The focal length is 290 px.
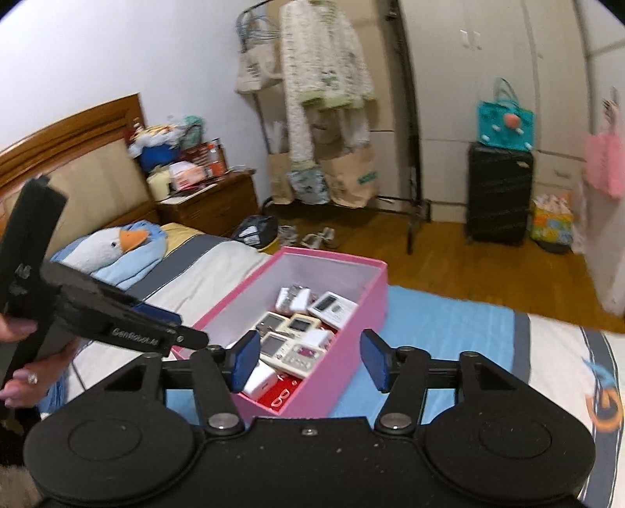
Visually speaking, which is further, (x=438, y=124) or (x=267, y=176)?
(x=267, y=176)

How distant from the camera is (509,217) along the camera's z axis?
4.054 ft

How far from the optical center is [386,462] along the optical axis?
0.045 meters

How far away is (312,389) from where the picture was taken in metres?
0.297

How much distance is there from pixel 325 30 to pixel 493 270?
1438 millimetres

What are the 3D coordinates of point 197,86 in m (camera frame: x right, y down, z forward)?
(-0.606, -1.021, 1.280)

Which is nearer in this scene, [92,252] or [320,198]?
[92,252]

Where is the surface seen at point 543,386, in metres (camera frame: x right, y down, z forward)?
(0.333, 0.160, 0.287)

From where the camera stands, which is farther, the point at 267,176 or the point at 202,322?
the point at 267,176

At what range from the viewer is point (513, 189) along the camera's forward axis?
114.8 centimetres

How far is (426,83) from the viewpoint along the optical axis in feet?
4.011

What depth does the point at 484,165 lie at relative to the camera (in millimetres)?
1164

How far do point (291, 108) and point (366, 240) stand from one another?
32.27 inches

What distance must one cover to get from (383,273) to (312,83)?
1.102 m

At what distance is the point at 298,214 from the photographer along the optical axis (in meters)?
2.028

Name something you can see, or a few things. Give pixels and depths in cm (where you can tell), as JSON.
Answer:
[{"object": "nightstand", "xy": [211, 195], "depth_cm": 116.4}, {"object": "goose plush", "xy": [109, 246], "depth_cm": 74.7}, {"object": "box", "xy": [352, 352], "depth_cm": 37.3}, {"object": "clothes rack", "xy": [413, 124]}]

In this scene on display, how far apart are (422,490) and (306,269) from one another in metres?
0.513

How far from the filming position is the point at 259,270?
1.659ft
